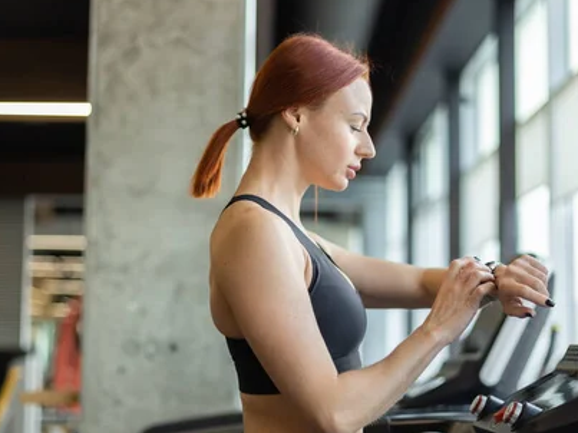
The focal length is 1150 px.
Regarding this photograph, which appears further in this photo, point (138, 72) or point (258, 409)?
point (138, 72)

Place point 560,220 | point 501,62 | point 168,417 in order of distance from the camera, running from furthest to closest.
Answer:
1. point 501,62
2. point 560,220
3. point 168,417

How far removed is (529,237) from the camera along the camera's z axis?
661 centimetres

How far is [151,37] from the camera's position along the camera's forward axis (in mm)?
3743

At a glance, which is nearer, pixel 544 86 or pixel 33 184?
pixel 544 86

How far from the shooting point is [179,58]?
3747 millimetres

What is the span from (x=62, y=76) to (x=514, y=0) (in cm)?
350

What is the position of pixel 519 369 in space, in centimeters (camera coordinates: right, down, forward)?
(62, 41, 310)

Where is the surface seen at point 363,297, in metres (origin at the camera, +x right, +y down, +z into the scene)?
(0.13, 0.14, 1.94)

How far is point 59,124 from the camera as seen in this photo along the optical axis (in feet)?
33.4

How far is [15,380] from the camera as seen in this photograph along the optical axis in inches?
286

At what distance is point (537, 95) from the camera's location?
6.33 m

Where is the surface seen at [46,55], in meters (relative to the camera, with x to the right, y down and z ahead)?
(-1.77, -1.18, 8.48)

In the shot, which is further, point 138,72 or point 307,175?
point 138,72

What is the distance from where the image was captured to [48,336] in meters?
25.6

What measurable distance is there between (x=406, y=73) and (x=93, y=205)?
575 cm

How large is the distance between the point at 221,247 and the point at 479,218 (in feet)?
21.2

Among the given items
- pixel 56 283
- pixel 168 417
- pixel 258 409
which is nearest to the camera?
pixel 258 409

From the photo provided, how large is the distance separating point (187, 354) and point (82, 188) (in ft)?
26.5

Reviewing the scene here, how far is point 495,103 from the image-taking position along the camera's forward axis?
293 inches

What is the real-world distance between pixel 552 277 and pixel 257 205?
5.18 ft

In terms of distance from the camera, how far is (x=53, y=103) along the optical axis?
879 centimetres

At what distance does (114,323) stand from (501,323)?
47.7 inches
